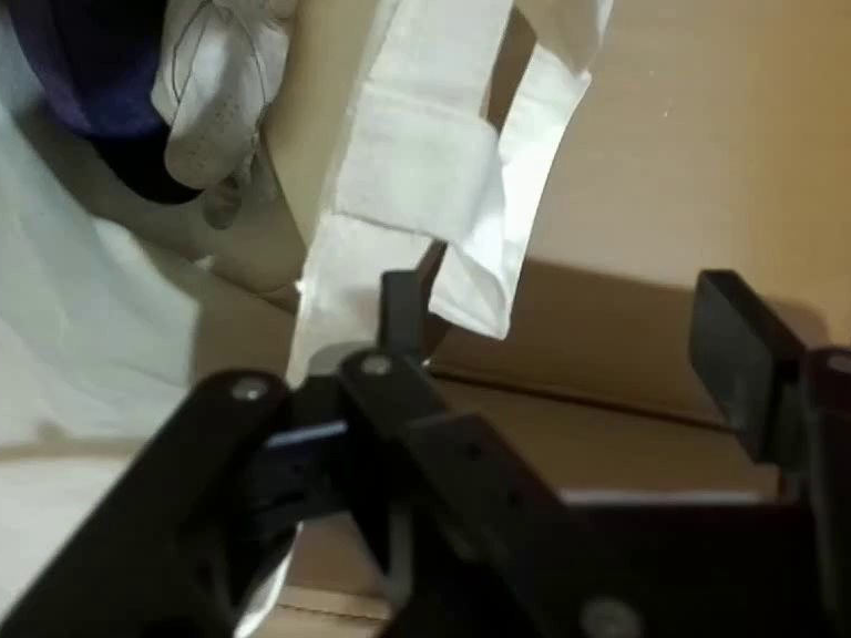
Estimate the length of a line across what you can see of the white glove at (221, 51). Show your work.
True span ≈ 5.6 cm
Edges: (162, 39), (286, 66)
Apparent span = sqrt((286 - 162)^2 + (66 - 39)^2) = 127 px
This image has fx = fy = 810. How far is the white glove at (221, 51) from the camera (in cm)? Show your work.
Distance = focal length * true span / apparent span = 810 * 5.6 / 127 = 35.7 cm
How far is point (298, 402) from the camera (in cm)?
12.0
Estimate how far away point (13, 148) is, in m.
0.38
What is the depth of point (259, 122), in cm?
35.8
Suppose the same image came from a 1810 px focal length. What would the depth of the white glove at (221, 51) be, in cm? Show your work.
Distance = focal length * true span / apparent span = 1810 * 5.6 / 127 = 79.8 cm
